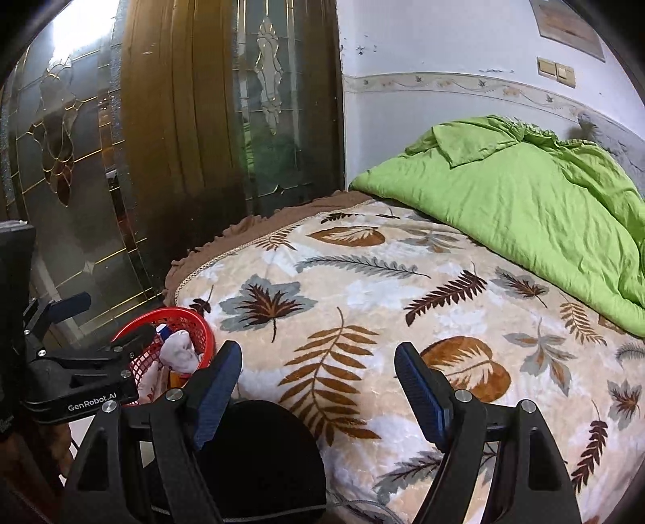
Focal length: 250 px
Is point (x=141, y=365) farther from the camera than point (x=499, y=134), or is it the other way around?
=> point (x=499, y=134)
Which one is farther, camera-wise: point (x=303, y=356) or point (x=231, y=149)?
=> point (x=231, y=149)
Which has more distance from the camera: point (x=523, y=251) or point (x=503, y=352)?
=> point (x=523, y=251)
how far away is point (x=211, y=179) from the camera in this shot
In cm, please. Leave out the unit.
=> 79.6
